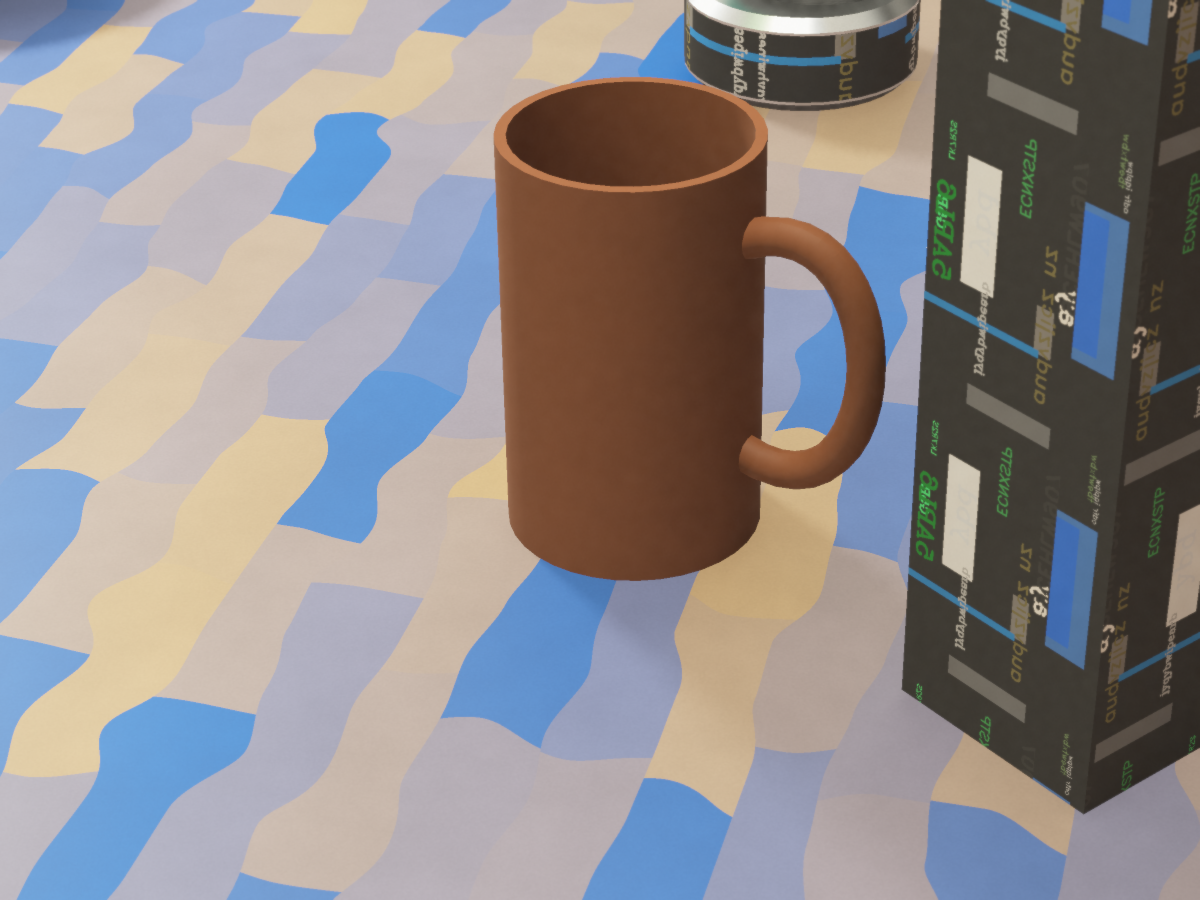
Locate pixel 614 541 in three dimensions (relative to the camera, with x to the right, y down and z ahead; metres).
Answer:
(0.004, 0.023, 0.666)

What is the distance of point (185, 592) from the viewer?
67.0cm

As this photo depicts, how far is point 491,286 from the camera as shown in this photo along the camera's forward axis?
2.660 ft

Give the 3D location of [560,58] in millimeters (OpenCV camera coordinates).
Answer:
(-15, -145, 963)

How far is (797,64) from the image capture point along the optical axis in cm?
90.6

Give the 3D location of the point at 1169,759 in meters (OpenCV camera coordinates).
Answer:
(0.132, 0.072, 0.601)

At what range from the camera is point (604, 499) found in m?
0.66

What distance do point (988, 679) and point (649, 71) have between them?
40.7cm

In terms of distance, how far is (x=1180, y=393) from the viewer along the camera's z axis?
542mm

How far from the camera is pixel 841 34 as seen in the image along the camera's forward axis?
0.90m

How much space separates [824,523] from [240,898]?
0.20 m

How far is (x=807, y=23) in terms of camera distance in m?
0.90

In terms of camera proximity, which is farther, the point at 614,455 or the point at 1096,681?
the point at 614,455

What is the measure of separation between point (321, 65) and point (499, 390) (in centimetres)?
25.1

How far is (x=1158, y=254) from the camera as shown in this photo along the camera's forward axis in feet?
1.70

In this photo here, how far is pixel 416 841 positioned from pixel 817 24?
1.347ft

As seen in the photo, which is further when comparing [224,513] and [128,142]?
[128,142]

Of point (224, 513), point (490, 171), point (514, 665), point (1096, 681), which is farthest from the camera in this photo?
point (490, 171)

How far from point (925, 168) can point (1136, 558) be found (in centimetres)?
34.2

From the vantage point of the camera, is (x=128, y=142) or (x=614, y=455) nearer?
(x=614, y=455)

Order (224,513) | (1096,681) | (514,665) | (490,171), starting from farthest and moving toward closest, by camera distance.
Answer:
(490,171) → (224,513) → (514,665) → (1096,681)

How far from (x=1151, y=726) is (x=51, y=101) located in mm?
509

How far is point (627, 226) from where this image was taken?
2.028 ft
